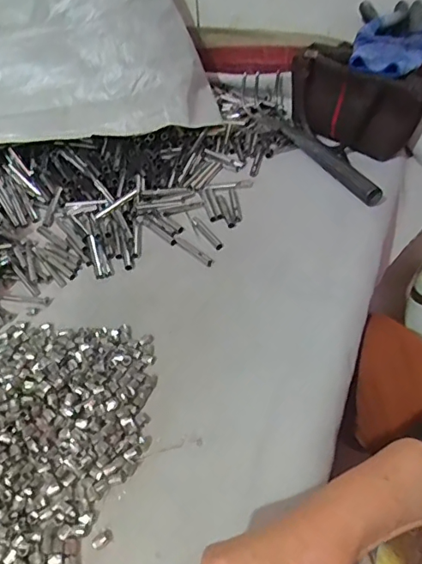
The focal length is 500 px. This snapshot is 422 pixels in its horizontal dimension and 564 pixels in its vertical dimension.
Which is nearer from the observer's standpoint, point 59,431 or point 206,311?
point 59,431

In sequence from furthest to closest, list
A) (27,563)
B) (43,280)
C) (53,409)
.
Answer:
1. (43,280)
2. (53,409)
3. (27,563)

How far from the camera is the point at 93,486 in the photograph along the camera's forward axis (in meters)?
0.422

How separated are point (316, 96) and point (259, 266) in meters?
0.323

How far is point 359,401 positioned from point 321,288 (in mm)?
129

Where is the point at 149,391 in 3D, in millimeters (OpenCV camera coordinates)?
(-60, 107, 486)

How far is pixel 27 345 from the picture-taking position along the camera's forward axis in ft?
1.733

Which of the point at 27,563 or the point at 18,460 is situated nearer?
the point at 27,563

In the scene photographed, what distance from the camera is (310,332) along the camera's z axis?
503 mm

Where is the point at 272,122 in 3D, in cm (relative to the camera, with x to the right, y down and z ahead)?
(9.7, -25.3, 80.6)

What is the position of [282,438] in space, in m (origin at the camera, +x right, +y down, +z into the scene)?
(0.062, 0.136, 0.436)

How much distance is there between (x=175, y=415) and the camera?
18.35 inches

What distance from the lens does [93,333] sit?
533 mm

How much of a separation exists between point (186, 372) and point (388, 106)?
43.9 centimetres

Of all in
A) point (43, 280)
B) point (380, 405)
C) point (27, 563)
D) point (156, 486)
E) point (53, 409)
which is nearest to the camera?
point (27, 563)

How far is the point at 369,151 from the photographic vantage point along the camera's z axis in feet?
2.387

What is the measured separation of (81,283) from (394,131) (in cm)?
46.5

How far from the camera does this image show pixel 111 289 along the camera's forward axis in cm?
58.6

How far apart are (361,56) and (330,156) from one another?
0.131m

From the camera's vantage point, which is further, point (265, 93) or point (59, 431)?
point (265, 93)

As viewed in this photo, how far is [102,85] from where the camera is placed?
731 millimetres

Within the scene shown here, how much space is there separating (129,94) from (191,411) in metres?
0.476

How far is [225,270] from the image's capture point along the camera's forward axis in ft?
1.893
